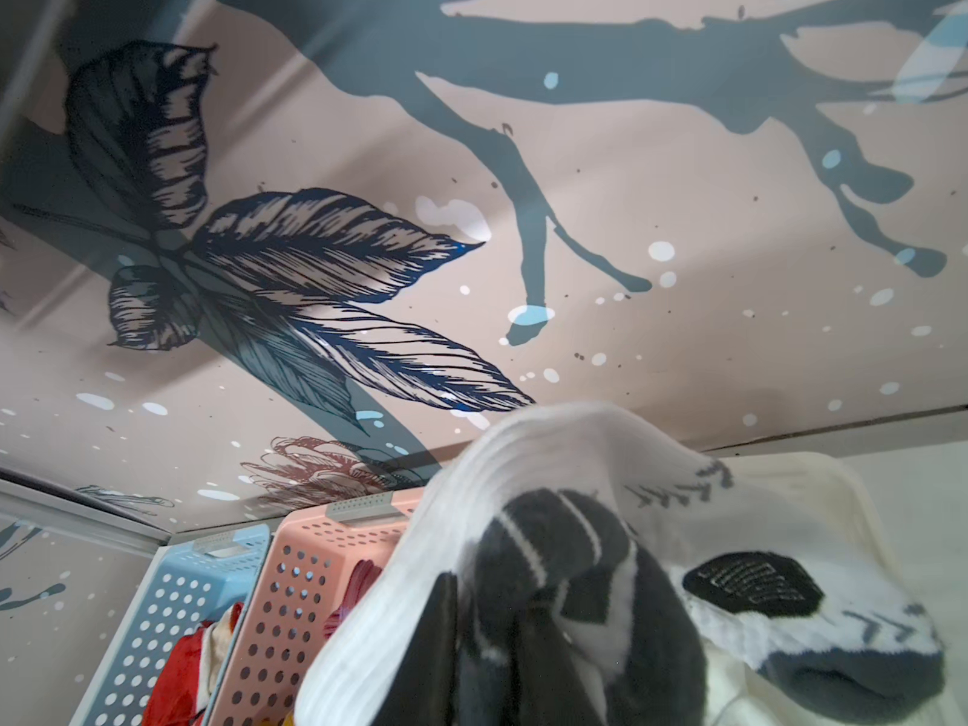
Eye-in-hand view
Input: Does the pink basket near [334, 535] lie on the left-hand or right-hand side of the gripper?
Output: left
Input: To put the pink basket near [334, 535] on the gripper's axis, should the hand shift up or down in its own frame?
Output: down
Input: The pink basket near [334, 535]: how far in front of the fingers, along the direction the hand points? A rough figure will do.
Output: 9 in
